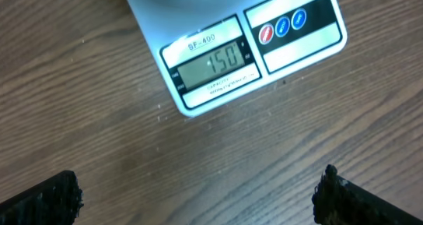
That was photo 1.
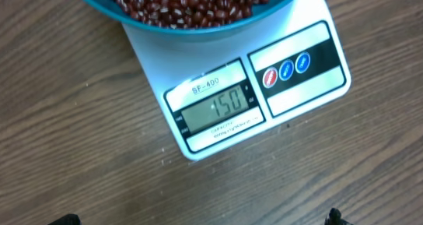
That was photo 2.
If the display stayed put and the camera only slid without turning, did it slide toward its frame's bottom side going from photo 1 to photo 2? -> No.
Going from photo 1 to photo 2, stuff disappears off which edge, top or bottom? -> Bottom.
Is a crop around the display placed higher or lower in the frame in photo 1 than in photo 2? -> Higher.
